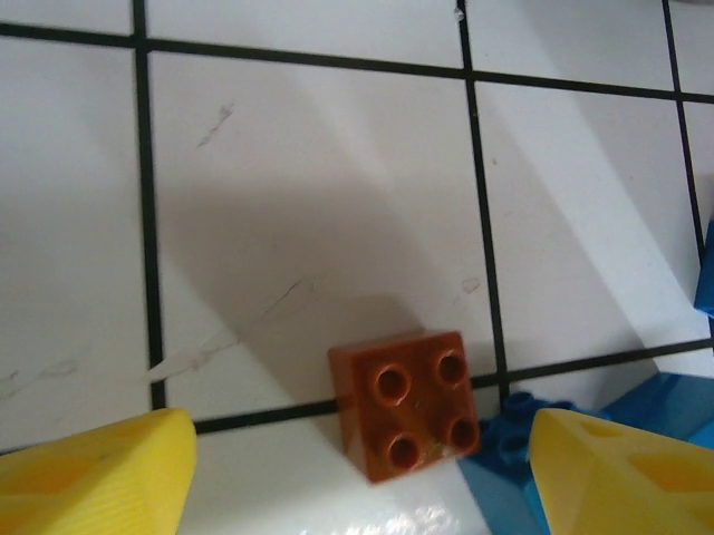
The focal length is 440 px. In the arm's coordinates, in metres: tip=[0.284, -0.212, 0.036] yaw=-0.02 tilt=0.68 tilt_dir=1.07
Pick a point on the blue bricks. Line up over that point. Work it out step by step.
Blue bricks: pixel (669, 412)
Spot straight below the gripper: (337, 416)
Gap right in the picture ~ 0.103 m
Gap up in the picture ~ -0.004 m
Picture right, in the arm's axes = (cos(yaw), sin(yaw)) = (cos(-0.02), sin(-0.02)) = (1.000, -0.020)
Picture up, in the arm's axes = (-sin(yaw), cos(yaw)) = (0.020, 1.000)
Move = gap right * picture right + gap up * picture up = 0.103 * (1.000, -0.020) + (-0.004) * (0.020, 1.000) = (0.103, -0.006) m
New position = tip + move = (0.284, -0.212) + (0.103, -0.006) = (0.387, -0.218) m
Length of the move = sqrt(0.103**2 + (-0.006)**2) = 0.103 m
Lined up to begin with (within 0.02 m)? 0.103 >= 0.02, so no
